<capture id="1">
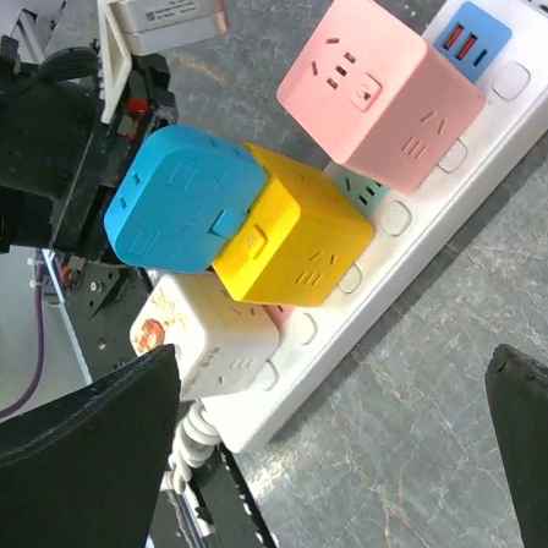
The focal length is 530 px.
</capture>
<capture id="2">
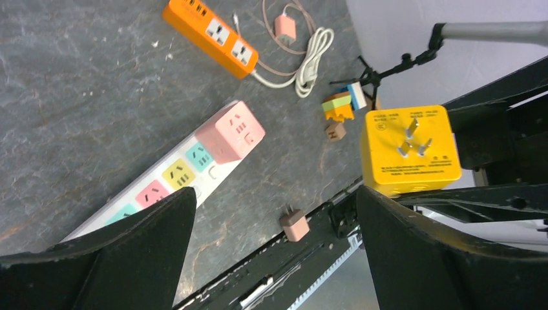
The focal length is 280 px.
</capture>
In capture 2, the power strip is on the left.
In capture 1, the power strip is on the right.
